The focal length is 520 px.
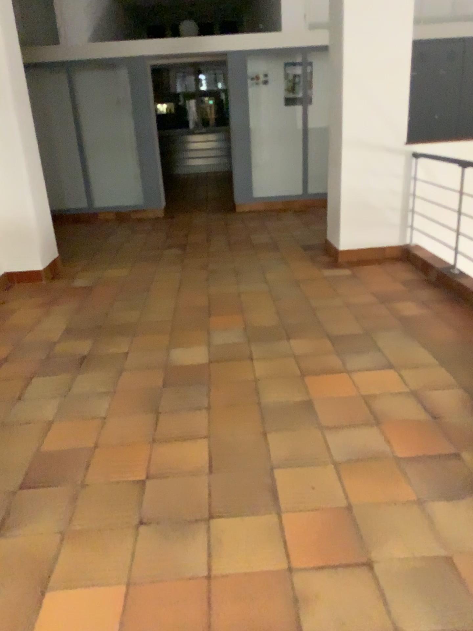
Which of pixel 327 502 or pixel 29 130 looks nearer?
pixel 327 502

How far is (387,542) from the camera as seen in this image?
5.55ft

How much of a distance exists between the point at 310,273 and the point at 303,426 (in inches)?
94.2

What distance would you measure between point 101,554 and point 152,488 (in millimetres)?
339

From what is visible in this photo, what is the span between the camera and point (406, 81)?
446 cm

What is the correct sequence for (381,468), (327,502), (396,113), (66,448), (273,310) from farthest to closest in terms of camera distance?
(396,113), (273,310), (66,448), (381,468), (327,502)

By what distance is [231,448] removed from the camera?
2.23 m

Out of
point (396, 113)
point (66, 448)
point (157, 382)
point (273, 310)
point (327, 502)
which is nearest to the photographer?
point (327, 502)

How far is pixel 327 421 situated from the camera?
7.82 ft

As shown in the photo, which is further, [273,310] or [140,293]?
[140,293]

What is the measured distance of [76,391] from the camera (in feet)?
9.17

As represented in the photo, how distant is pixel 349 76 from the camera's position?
4348 millimetres

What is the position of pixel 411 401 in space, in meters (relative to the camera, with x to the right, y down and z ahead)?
(0.84, 0.45, 2.48)

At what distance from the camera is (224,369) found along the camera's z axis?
9.62 feet

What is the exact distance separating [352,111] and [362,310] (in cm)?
189

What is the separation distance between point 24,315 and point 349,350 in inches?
97.1

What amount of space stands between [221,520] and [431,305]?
2.45 metres

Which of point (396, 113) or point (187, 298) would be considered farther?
point (396, 113)

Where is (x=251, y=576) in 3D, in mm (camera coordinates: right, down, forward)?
(49, 835, 1612)

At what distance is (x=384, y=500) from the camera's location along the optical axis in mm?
1879

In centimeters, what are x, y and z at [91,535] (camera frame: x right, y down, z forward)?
(-50, 79, 181)

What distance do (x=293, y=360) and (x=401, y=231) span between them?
246 centimetres

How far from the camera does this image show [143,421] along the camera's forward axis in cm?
247
